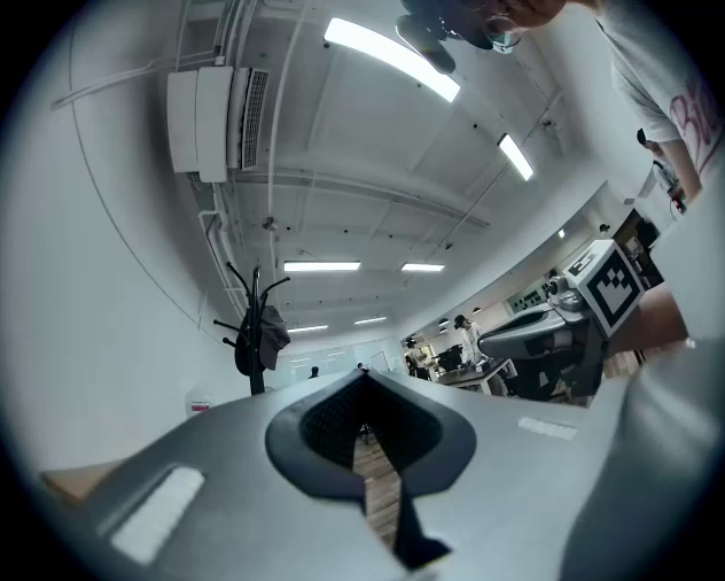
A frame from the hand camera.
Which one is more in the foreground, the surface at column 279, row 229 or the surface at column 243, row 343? the surface at column 243, row 343
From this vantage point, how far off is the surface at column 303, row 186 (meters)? approximately 1.91 m
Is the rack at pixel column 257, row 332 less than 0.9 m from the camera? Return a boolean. true
